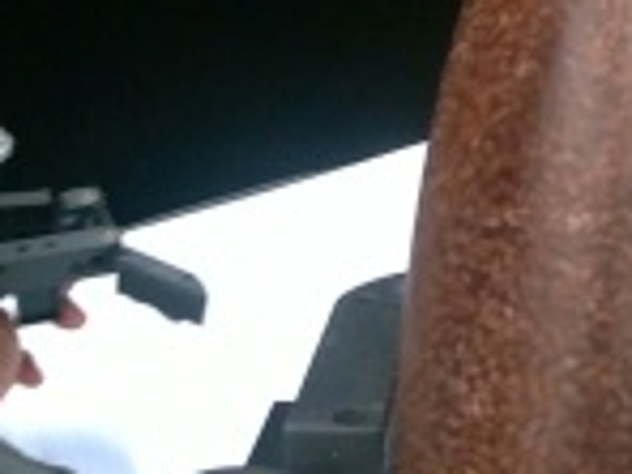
Query: What is the depth value of the surface at (53, 258)? Roughly is fine.
Result: 38 centimeters
Query: What's the distance to the surface at (6, 450) from the camera position? Roughly is fine.
Result: 34 centimeters
Query: Could you check which is nearer to the camera, the surface at (32, 399) or the surface at (343, 198)?
Result: the surface at (32, 399)
Query: Which one's further back, the surface at (113, 360) or the surface at (348, 190)?
Result: the surface at (348, 190)
Query: What's the depth of the surface at (125, 471) in this frame? Roughly is fine.
Result: 47 centimeters
